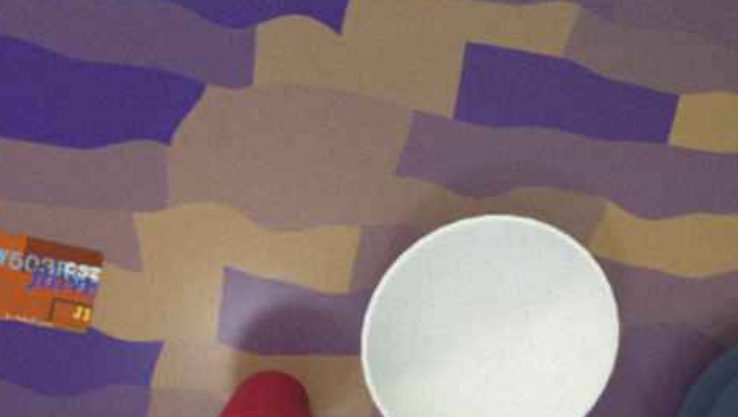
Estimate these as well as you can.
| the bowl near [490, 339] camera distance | 18.3 inches |
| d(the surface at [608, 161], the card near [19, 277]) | 14.9 inches |
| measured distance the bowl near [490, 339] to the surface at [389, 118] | 6.4 inches |
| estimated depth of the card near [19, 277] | 17.7 inches |
